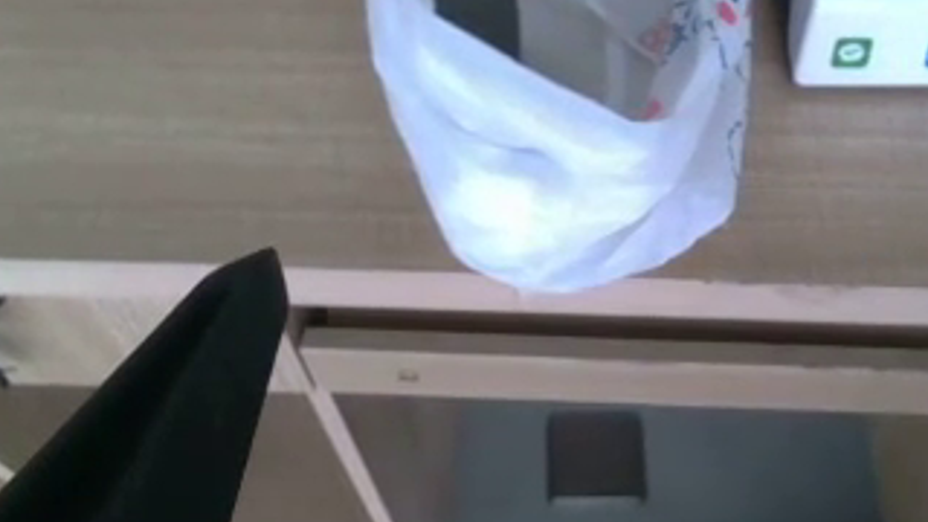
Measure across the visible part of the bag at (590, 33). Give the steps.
Actual span: about 14.0 cm
Opposite edges: (369, 33), (749, 33)
Span in pixels = 749 - 369 = 380 px
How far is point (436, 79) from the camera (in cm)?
33.3
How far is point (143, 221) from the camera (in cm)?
42.9
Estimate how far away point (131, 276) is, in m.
0.422
